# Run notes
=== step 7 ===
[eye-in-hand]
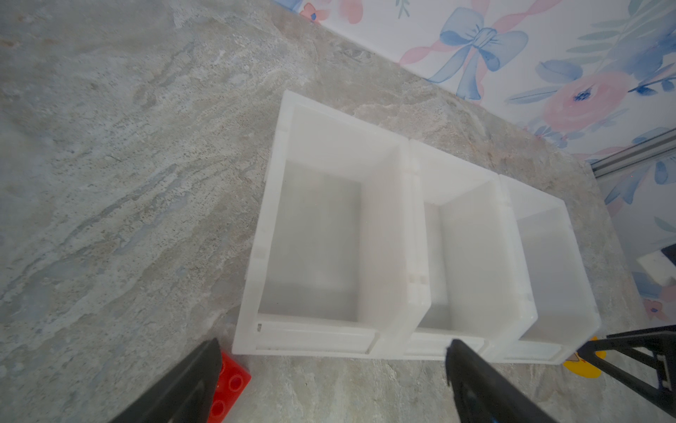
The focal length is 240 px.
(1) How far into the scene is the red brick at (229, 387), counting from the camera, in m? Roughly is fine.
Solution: 0.16 m
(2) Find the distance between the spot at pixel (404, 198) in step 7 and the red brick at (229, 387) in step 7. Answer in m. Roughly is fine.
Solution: 0.19 m
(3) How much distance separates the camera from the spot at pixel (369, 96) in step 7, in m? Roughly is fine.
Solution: 0.35 m
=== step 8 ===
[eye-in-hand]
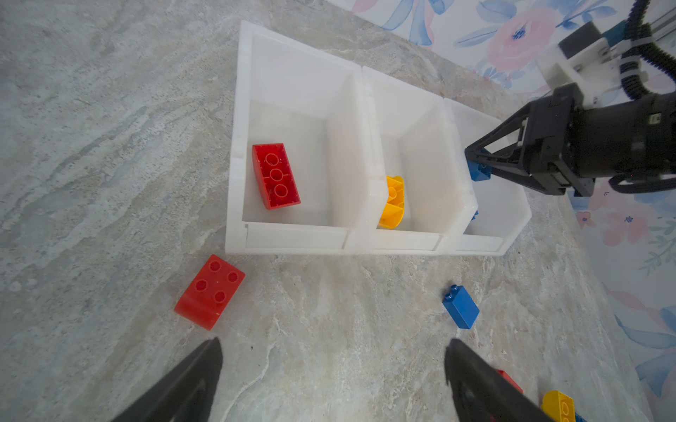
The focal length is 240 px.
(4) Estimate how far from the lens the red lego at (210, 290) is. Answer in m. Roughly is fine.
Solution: 0.19 m
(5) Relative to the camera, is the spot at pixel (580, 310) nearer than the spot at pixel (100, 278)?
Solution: No
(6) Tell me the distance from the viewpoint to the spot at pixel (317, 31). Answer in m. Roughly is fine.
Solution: 0.36 m
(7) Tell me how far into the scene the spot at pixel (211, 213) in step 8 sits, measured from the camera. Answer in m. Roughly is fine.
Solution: 0.22 m
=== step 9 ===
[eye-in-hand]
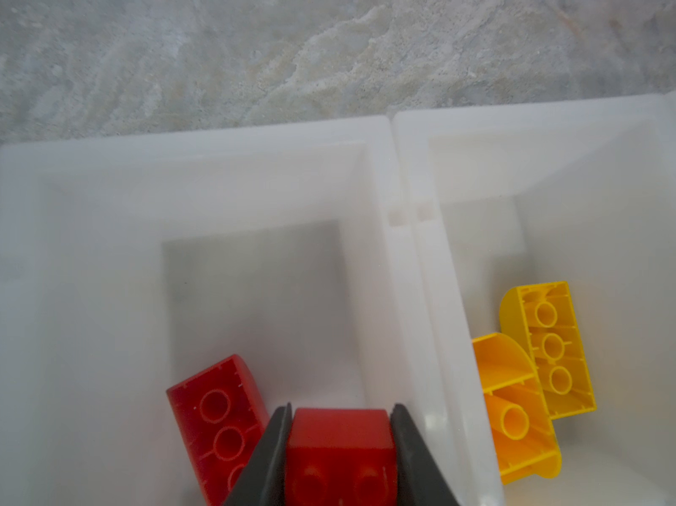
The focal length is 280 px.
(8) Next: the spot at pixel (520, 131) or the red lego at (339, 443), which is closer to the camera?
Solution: The red lego at (339, 443)
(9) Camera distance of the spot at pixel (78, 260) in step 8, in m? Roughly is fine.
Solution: 0.17 m
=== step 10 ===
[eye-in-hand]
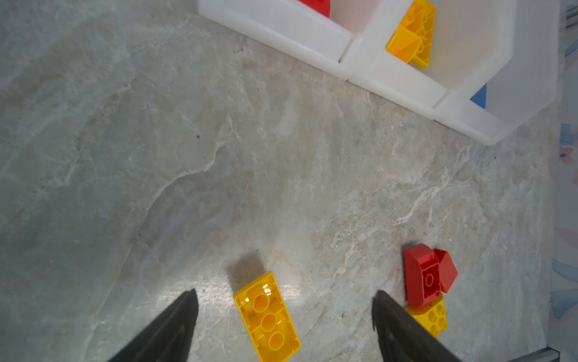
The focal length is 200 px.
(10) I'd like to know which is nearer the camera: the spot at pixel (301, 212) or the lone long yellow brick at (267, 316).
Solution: The lone long yellow brick at (267, 316)
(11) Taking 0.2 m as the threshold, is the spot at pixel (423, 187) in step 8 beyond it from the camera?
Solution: Yes
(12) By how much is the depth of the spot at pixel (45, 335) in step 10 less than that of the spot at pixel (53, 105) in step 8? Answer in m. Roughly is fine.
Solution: 0.08 m
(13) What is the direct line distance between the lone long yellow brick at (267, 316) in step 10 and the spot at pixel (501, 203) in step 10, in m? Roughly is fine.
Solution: 0.42 m
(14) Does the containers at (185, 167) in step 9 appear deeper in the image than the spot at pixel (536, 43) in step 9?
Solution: No
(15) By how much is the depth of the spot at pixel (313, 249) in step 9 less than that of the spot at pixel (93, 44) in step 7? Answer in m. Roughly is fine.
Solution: 0.06 m
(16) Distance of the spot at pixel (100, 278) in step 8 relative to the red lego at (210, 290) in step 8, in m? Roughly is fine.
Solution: 0.08 m
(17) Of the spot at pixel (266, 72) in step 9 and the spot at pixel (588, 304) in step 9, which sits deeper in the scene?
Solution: The spot at pixel (266, 72) in step 9
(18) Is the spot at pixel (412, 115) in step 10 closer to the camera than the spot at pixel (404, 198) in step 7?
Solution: No
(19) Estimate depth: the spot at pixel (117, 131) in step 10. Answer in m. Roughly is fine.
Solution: 0.13 m
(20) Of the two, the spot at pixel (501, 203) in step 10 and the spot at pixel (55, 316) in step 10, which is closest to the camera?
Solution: The spot at pixel (55, 316) in step 10
